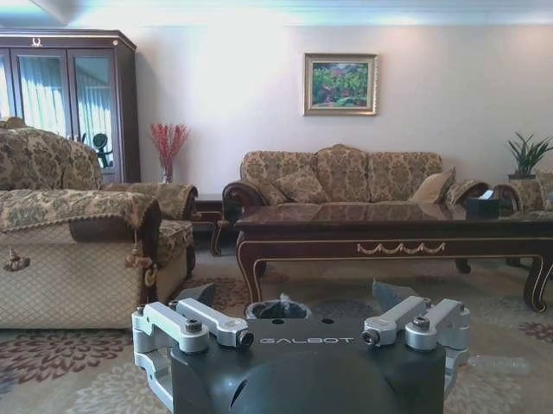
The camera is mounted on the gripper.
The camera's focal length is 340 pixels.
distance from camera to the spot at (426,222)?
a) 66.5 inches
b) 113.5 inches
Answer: a
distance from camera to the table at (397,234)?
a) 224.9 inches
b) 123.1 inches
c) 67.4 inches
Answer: c
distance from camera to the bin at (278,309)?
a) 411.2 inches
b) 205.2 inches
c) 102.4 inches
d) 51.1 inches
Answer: d
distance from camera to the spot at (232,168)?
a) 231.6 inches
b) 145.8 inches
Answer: b
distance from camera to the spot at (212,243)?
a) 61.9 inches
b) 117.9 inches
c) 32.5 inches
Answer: b
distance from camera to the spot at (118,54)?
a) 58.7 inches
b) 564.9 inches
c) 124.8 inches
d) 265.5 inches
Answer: c
